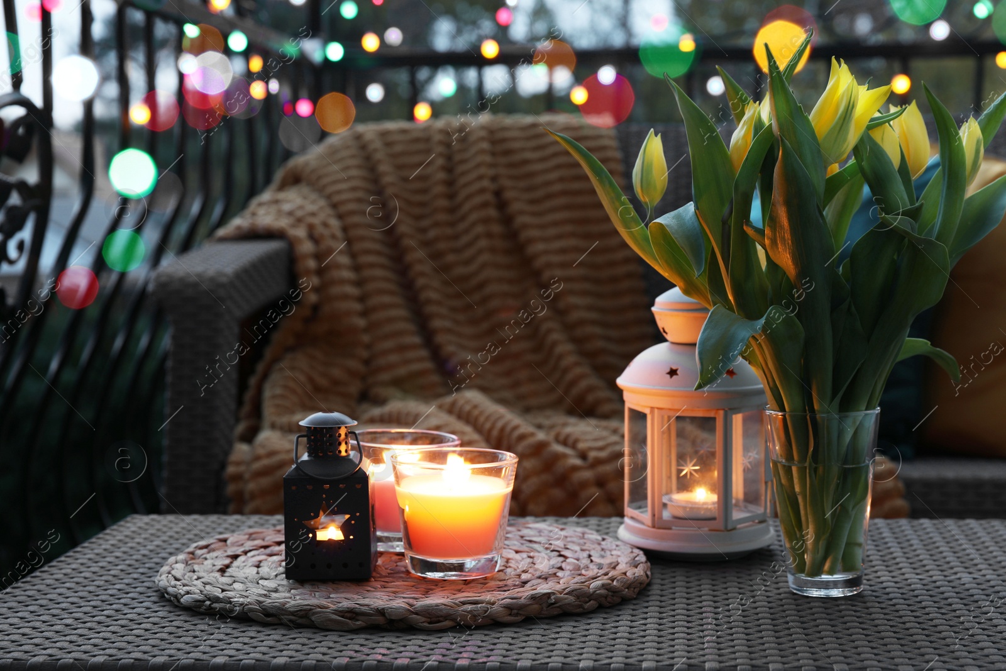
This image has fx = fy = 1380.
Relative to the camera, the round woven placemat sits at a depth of 39.4 inches.
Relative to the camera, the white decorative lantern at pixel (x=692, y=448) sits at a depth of 44.9 inches.
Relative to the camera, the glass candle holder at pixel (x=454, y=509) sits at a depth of 39.8 inches.
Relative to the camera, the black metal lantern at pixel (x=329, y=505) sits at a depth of 40.7 inches.
